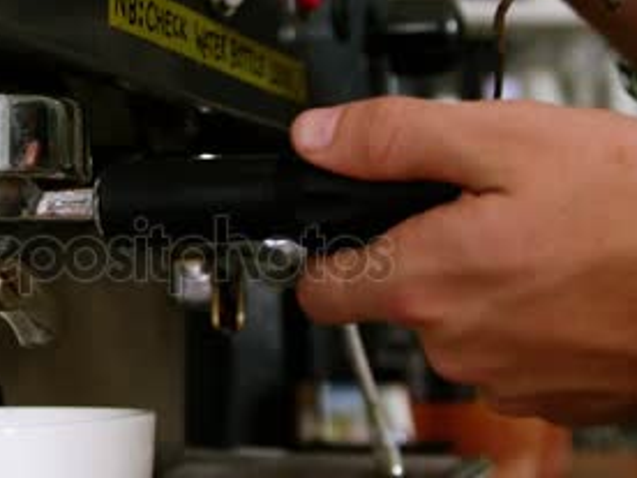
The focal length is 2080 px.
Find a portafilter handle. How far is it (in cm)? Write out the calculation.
Location: (257, 202)
Edge pixels: (95, 197), (451, 202)
Span in pixels = √((451 - 95)² + (202 - 197)²) = 356 px
True span ≈ 10.6 cm
Distance = focal length × true span / span in pixels = 2080 × 10.6 / 356 = 61.9 cm
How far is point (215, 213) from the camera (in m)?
0.618
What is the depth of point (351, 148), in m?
0.627
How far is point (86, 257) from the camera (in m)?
0.807
